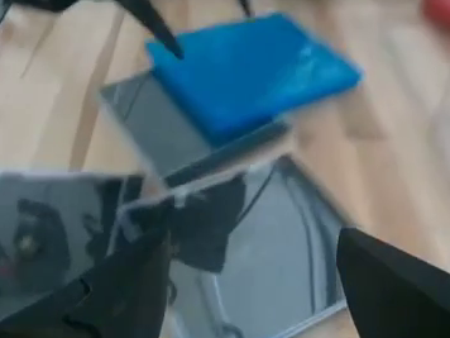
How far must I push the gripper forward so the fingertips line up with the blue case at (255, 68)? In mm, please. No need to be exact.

298 millimetres

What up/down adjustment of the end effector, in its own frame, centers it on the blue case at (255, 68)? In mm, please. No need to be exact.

Up 11 millimetres

